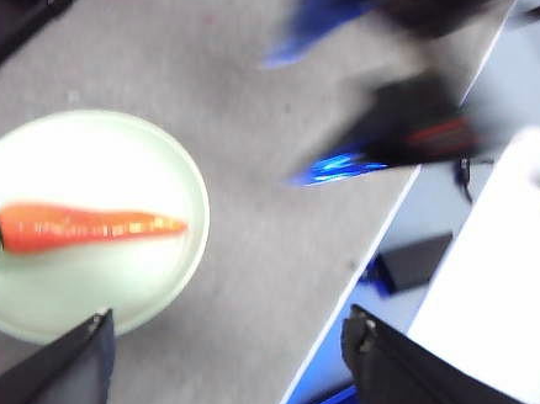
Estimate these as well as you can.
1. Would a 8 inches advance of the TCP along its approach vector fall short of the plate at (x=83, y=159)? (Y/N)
Y
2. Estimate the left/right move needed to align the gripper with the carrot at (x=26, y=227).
left: 5.9 inches
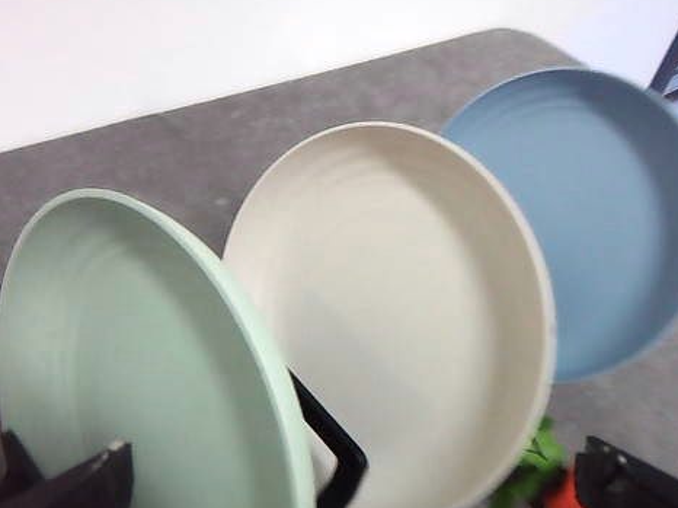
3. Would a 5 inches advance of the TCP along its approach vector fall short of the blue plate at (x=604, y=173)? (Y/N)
Y
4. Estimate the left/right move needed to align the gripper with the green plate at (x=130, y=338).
left: 4.0 inches
